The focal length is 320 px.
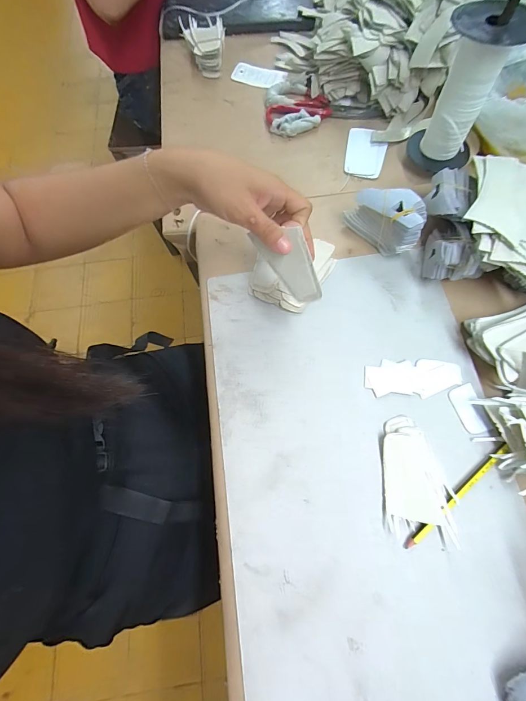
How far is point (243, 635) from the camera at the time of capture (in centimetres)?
30.8

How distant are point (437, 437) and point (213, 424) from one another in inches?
9.74

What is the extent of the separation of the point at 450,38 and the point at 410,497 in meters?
0.666

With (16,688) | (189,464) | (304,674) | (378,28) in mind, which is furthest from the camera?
(16,688)

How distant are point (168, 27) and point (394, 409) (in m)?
0.850

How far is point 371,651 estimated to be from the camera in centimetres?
30.0

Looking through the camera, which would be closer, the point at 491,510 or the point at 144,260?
the point at 491,510

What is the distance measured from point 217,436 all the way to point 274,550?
125mm

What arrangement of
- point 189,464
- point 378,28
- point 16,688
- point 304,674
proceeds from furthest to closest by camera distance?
point 16,688 → point 378,28 → point 189,464 → point 304,674

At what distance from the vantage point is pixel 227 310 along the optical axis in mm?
404

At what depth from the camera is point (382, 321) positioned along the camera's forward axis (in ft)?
1.269

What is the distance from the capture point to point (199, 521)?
0.408 meters

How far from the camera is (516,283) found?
374 millimetres

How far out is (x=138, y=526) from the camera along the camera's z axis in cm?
33.9

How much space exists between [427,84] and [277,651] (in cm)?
80.8

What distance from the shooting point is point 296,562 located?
1.058ft

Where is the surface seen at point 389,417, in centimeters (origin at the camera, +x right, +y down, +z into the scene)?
(14.3, 7.4, 35.3)

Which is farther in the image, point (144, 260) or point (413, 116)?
point (144, 260)

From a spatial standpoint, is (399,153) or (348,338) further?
(399,153)

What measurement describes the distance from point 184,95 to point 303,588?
2.553ft

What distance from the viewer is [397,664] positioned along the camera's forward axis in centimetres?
29.7

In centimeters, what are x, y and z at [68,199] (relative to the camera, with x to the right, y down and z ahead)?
(-18.8, -14.8, 30.9)

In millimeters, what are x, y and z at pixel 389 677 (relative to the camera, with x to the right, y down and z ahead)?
(113, 289, 295)
